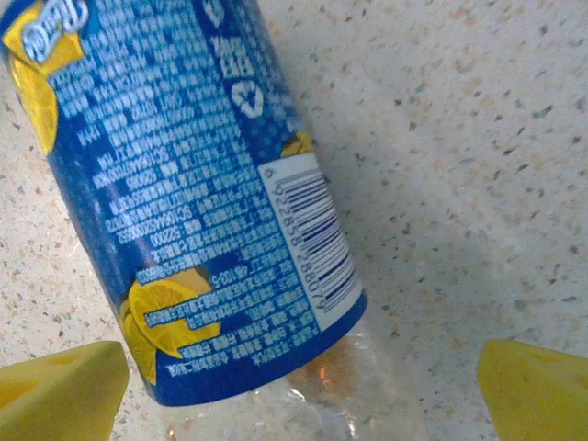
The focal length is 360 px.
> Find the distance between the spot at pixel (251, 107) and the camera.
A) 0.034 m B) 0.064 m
B)
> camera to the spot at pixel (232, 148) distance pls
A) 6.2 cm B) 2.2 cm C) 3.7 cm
A)
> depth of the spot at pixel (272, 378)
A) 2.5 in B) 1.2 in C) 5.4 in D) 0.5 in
A)
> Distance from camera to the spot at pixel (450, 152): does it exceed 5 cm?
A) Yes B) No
A)
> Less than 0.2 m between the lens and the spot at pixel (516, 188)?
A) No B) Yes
B)
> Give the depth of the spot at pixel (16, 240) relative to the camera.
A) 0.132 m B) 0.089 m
A)
